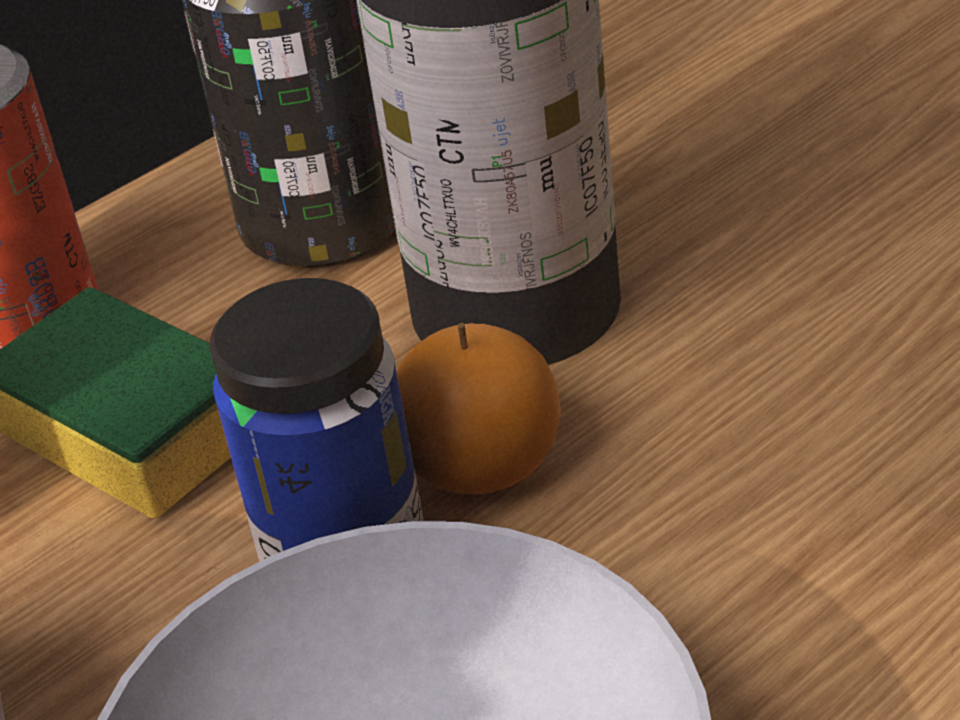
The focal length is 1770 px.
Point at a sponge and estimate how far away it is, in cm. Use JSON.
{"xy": [115, 400], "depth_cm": 66.2}
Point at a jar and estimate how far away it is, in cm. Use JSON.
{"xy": [312, 413], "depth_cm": 56.3}
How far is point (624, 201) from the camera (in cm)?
78.6
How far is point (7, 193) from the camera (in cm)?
69.1
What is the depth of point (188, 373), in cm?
66.9
